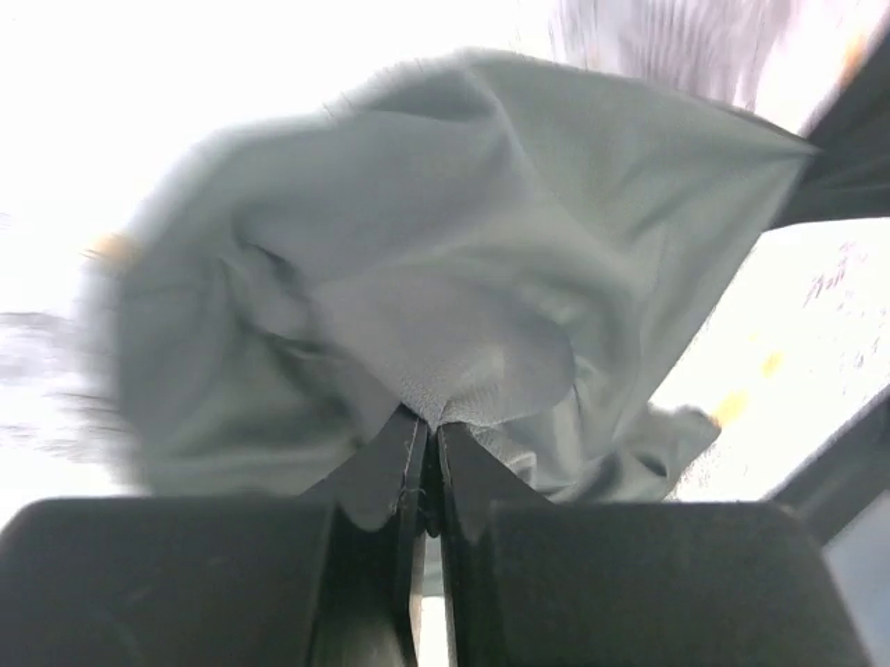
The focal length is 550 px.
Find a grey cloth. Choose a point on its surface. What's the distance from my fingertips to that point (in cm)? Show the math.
Where the fingertips would meet: pixel (429, 404), depth: about 14.9 cm
Grey cloth: pixel (495, 249), depth: about 20.9 cm
Ahead = object depth - fingertip depth = 20.9 - 14.9 = 6.0 cm
Right of the fingertips: about 2.5 cm
Down from the fingertips: about -5.2 cm
Total distance = sqrt(ahead^2 + right^2 + down^2) = sqrt(6.0^2 + 2.5^2 + (-5.2)^2) = 8.3 cm
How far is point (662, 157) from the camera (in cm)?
22.9
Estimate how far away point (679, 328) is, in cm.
25.9
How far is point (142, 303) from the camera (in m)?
0.221
